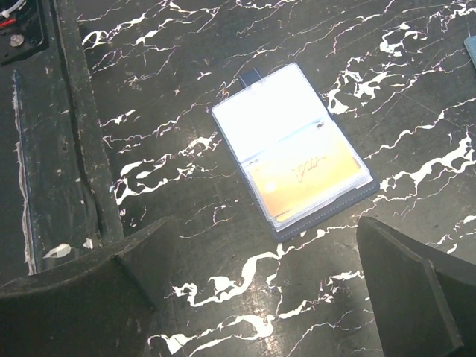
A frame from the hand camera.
To be level with the yellow-orange credit card, the gripper must still advance 114 mm.
The left-right offset of the yellow-orange credit card with respect to the end effector is 41 mm right.
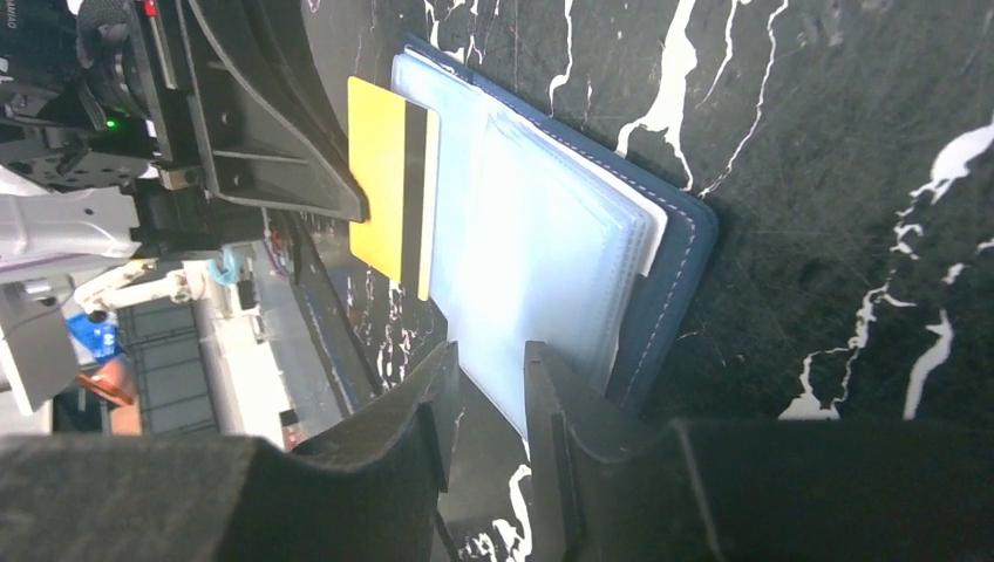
To be level with the yellow credit card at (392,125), the gripper must still advance 94 mm.
The left-right offset of the yellow credit card with respect to the end effector is 38 mm left.
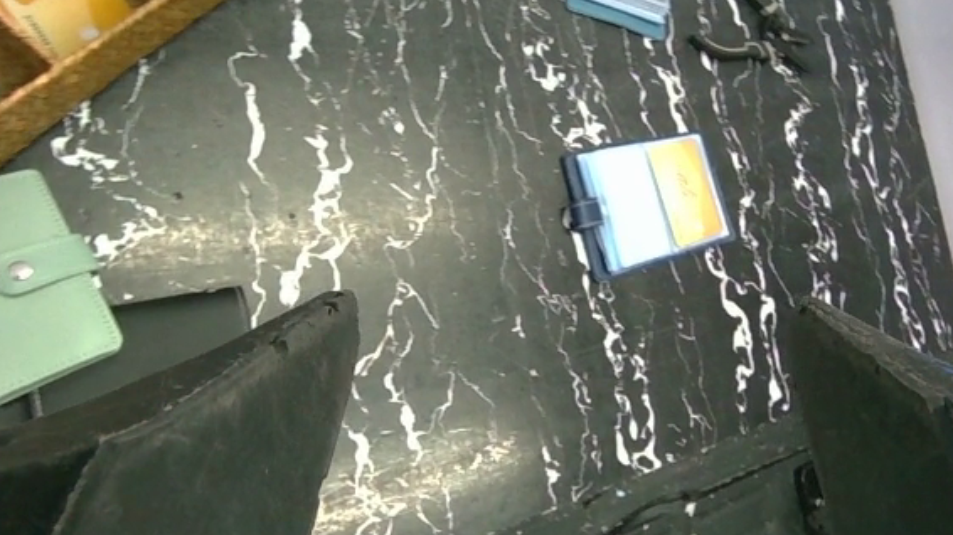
To be level with the card holder at (2,320), the gripper must still advance 98 mm.
The left-right offset of the card holder at (2,320) with respect to the end effector is 270 mm left.
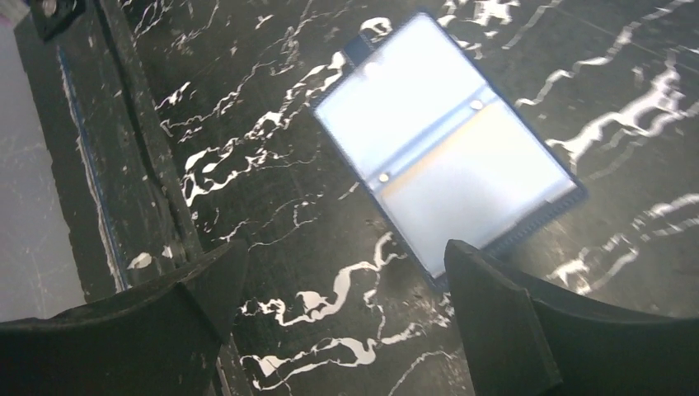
To be level with the card holder at (464,177), the gripper must still advance 64 mm.
The left-right offset of the card holder at (464,177) with respect to the end effector is 70 mm right.
